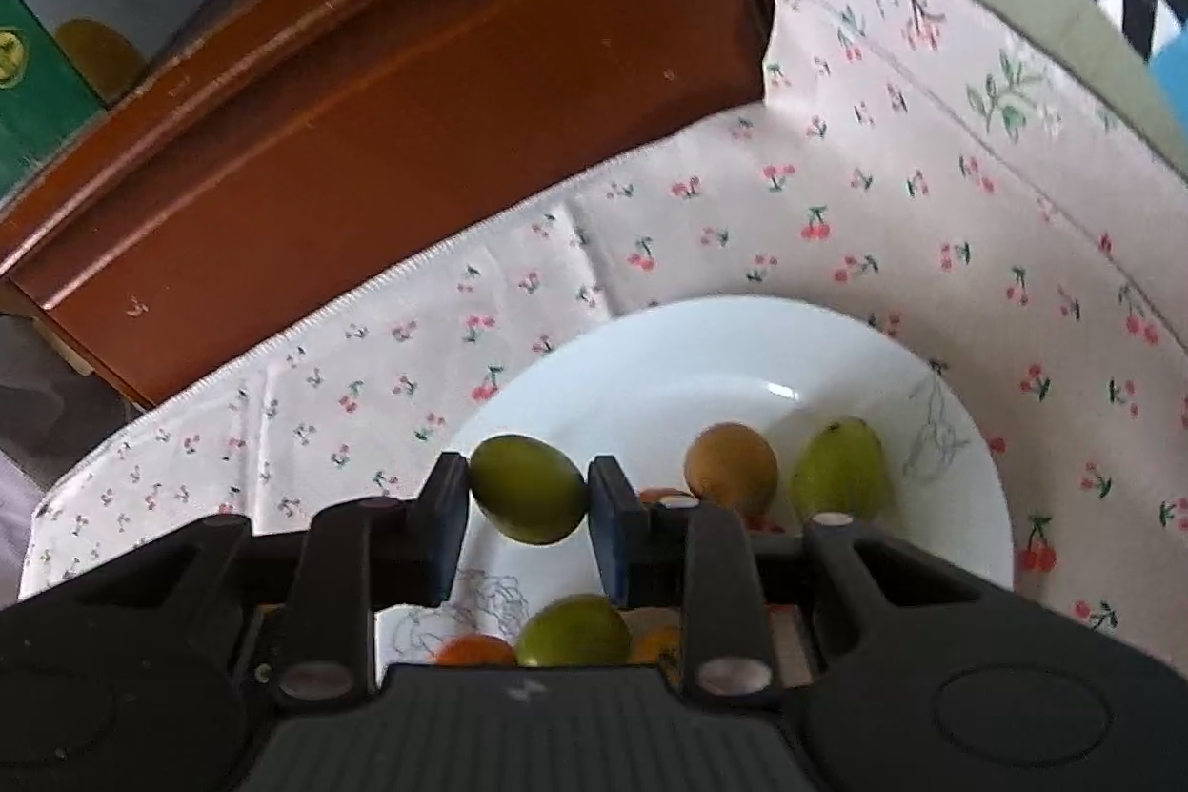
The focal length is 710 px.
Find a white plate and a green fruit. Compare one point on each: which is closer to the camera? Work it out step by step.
White plate: pixel (636, 388), depth ~ 25.5 cm
Green fruit: pixel (531, 491), depth ~ 13.7 cm
Compare the depths: 13.7 < 25.5
Closer to the camera: green fruit
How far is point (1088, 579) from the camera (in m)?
0.14
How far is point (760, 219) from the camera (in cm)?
28.9
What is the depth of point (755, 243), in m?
0.28
